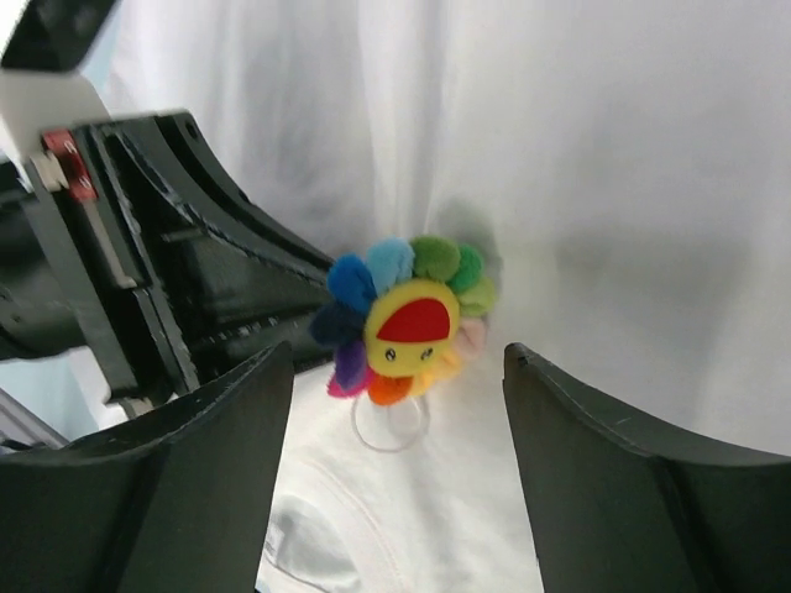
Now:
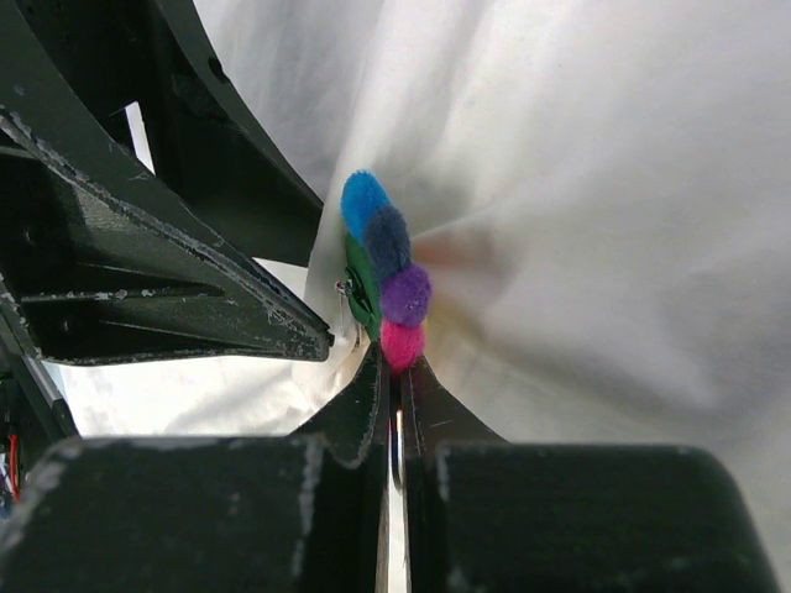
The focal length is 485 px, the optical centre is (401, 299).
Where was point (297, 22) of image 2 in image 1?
[264, 88]
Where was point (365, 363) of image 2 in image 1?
on the gripper
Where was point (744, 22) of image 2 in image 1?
out of view
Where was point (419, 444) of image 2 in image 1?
on the gripper
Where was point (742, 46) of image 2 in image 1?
out of view
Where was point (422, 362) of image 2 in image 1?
on the gripper
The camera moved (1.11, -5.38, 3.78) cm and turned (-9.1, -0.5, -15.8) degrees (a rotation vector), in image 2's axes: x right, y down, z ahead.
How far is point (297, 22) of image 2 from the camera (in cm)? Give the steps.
Match in image 1: (264, 88)
Lens distortion: small
Corrected for the turn = (264, 88) rotated by (9.1, 0.5, 15.8) degrees = (335, -43)
Shift in y = -43 - 22 = -65 px
Pixels from centre = -43 - 299 = -342 px
Depth = (focal length × move down - pixels from centre × move ahead) / shift = (485 × (-5.38) - (-342) × 3.78) / (-65) = (-2609.3 - (-1292.76)) / (-65) = -1316.54 / (-65) = 20.3 cm
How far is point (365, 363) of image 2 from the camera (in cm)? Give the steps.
Match in image 1: it moves with the camera, so can't triangulate
Depth ≈ 12.3 cm
